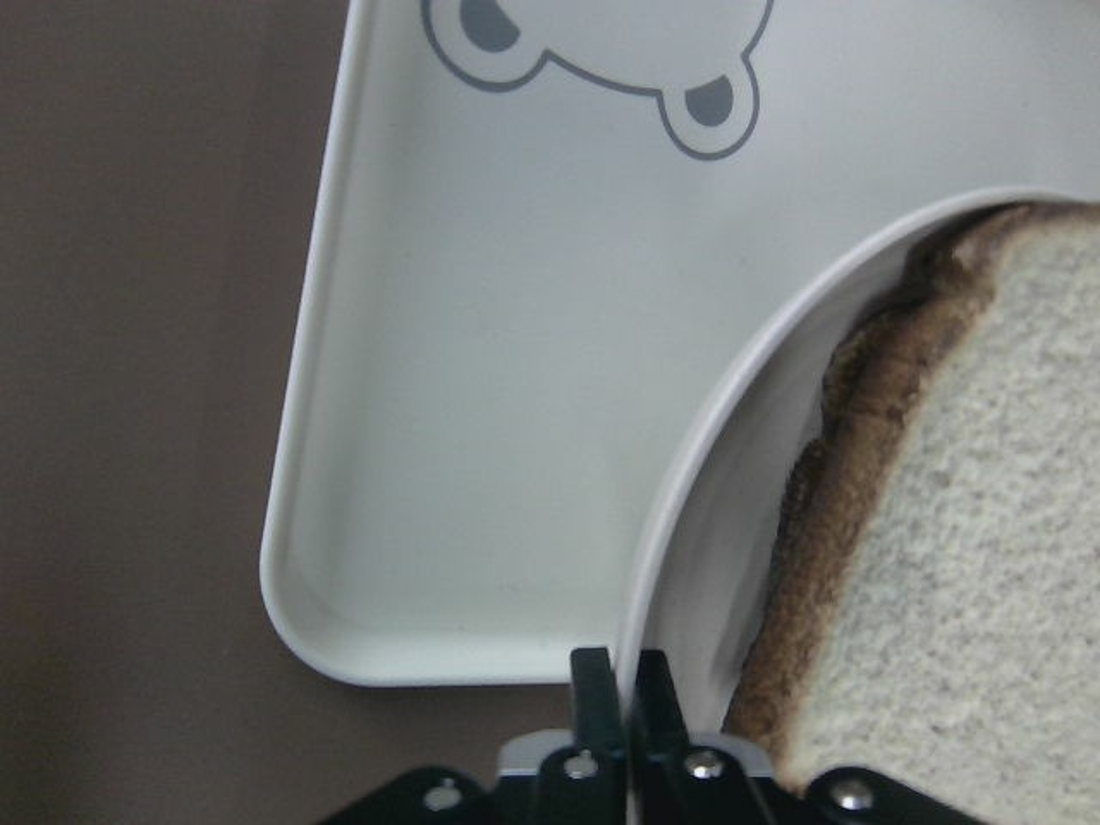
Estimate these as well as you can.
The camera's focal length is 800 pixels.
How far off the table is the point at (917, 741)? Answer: roughly 10.1 cm
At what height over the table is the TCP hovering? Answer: roughly 7.5 cm
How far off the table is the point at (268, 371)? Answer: roughly 0.0 cm
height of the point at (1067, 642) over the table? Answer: roughly 10.8 cm
